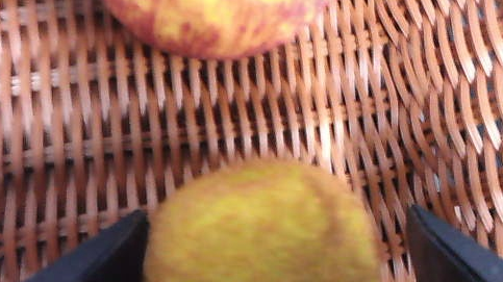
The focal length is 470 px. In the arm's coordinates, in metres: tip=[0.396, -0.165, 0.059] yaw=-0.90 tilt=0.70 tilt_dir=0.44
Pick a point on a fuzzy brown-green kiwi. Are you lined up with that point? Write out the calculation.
Fuzzy brown-green kiwi: pixel (261, 264)
Going straight down, the gripper lands at: (282, 221)
Gap right in the picture ≈ -0.010 m
Gap up in the picture ≈ -0.011 m
Picture right, in the arm's axes = (cos(yaw), sin(yaw)) = (cos(-0.90), sin(-0.90)) = (0.622, -0.783)
Picture up, in the arm's axes = (-sin(yaw), cos(yaw)) = (0.783, 0.622)
Move = gap right * picture right + gap up * picture up = -0.010 * (0.622, -0.783) + (-0.011) * (0.783, 0.622) = (-0.015, 0.001) m
Target = tip + move = (0.396, -0.165) + (-0.015, 0.001) = (0.381, -0.164) m
Length of the move = sqrt((-0.015)^2 + 0.001^2) = 0.015 m
Lined up (within 0.02 m)? 0.015 < 0.02, so yes
